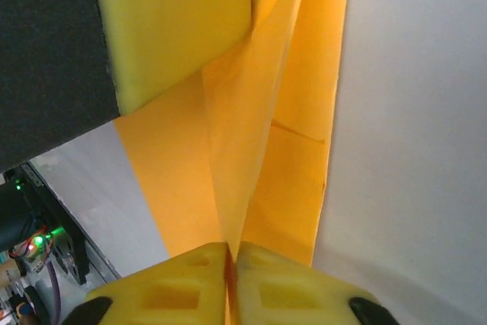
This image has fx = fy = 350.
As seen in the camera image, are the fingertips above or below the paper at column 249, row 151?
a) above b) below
b
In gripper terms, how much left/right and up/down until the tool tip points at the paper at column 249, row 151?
1cm to the right, 2cm up.
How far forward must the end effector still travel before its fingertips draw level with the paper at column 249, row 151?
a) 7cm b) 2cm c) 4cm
b
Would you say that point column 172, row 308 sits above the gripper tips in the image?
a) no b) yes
a
